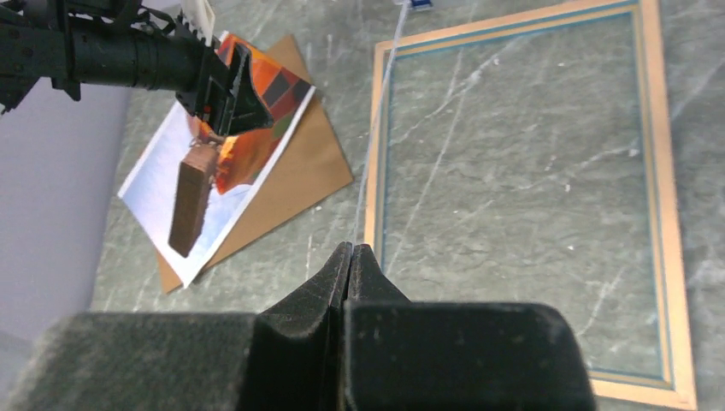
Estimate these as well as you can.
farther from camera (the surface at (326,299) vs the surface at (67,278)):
surface at (67,278)
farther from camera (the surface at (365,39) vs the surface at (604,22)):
surface at (365,39)
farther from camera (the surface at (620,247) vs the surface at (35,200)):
surface at (35,200)
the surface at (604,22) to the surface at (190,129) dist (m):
0.678
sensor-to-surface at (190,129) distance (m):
0.701
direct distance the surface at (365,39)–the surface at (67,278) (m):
0.720
